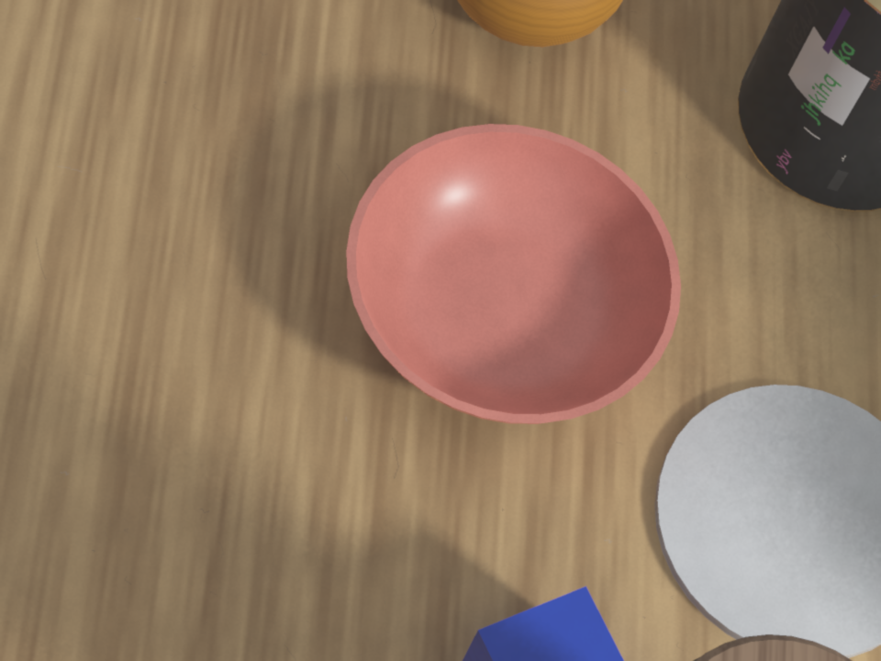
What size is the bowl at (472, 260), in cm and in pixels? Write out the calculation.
Physical span ≈ 10.6 cm
Opposite edges: (353, 221), (674, 328)
Span in pixels = sqrt((674 - 353)^2 + (328 - 221)^2) = 338 px
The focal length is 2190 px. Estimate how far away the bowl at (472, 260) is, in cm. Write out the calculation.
Distance = focal length * physical span / span in pixels = 2190 * 10.6 / 338 = 68.7 cm
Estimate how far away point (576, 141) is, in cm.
71.3
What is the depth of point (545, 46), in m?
0.745
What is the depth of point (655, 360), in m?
0.681
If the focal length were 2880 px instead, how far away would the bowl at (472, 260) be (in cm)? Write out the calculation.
Distance = focal length * physical span / span in pixels = 2880 * 10.6 / 338 = 90.3 cm
